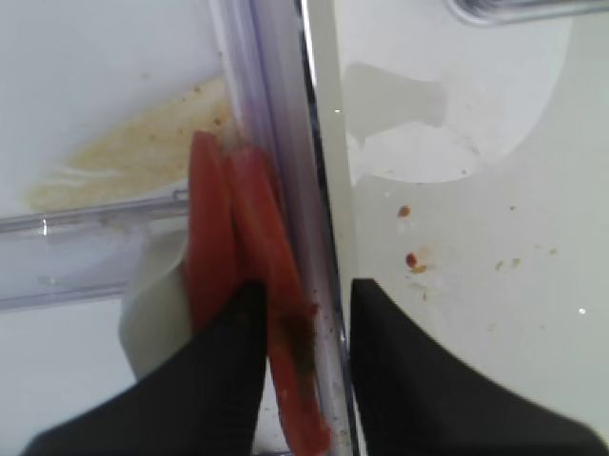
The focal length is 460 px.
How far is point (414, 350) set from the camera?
0.082m

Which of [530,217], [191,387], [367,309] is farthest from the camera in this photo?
[530,217]

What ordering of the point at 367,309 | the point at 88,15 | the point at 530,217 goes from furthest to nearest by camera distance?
the point at 530,217 > the point at 88,15 > the point at 367,309

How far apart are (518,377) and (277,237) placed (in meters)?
0.140

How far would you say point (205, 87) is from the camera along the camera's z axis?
0.136m

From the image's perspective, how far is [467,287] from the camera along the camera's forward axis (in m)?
0.170

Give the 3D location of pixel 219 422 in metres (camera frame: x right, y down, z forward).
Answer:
(-0.011, 0.029, 0.062)

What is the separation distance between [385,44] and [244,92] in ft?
0.139

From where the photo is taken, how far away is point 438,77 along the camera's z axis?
135mm

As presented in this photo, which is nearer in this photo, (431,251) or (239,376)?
(239,376)

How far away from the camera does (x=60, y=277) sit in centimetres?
16.4

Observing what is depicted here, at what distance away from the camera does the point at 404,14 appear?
0.417 ft

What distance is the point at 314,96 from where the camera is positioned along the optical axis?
0.448 ft

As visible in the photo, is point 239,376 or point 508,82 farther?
point 508,82

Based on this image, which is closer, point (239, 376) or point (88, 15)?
point (239, 376)

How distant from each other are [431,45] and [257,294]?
0.274 feet

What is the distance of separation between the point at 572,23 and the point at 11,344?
0.710ft

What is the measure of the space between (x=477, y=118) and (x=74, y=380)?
0.586ft

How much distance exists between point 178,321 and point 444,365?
0.061 m

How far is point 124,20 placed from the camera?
126mm

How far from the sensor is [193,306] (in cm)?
11.0

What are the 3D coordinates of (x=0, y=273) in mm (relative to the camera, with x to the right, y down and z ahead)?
(-105, 23, 163)

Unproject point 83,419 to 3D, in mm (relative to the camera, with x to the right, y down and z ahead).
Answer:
(-29, 28, 61)
